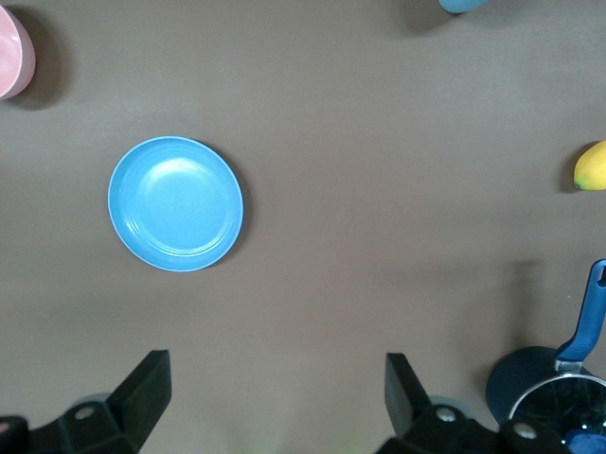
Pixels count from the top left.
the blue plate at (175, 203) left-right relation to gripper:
left
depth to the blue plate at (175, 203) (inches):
21.6
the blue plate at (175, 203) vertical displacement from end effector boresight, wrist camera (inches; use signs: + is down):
-2.0
